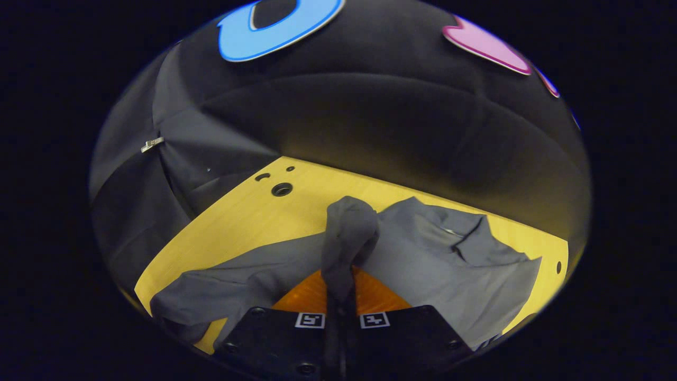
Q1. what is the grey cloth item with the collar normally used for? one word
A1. wearing

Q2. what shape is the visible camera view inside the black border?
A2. roughly round

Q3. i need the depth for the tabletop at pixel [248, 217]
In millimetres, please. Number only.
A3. 298

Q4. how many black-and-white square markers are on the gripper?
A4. There are two markers on the gripper.

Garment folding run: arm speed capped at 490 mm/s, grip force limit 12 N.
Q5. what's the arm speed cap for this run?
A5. The arm speed is capped at 490 mm/s.

